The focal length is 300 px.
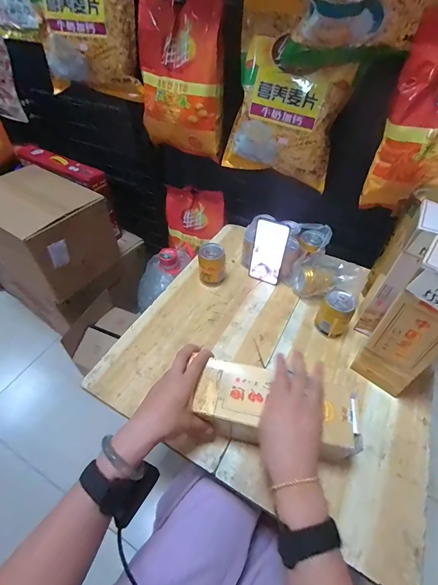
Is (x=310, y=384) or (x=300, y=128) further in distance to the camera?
(x=300, y=128)

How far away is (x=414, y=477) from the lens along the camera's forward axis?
487mm

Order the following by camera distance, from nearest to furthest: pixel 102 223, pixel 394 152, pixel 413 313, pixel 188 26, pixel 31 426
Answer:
1. pixel 413 313
2. pixel 394 152
3. pixel 188 26
4. pixel 102 223
5. pixel 31 426

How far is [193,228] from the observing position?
3.366ft

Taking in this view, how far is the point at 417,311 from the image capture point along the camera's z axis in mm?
436

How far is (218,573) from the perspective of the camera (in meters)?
0.482

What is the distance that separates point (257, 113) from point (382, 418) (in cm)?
66.7

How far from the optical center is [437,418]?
4.675 ft

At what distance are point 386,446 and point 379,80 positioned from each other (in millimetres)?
729

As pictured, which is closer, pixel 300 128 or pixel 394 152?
pixel 394 152

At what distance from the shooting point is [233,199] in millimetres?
906

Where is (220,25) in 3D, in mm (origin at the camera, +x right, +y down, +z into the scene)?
(4, -569, 599)

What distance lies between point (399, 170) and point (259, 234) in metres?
0.307

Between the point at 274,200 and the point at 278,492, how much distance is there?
707mm

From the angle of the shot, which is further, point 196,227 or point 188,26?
point 196,227

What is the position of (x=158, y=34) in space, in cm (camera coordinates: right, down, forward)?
(-14.4, -62.1, 68.0)

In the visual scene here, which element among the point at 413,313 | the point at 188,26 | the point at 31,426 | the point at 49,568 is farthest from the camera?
the point at 31,426

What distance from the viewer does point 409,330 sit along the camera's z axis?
0.462 m

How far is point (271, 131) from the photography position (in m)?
0.665

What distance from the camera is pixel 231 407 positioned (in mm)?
465

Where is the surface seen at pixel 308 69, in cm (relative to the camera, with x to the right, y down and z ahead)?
(18.0, -45.1, 57.2)

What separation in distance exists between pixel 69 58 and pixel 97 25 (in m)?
0.124

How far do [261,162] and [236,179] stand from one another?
0.148 meters
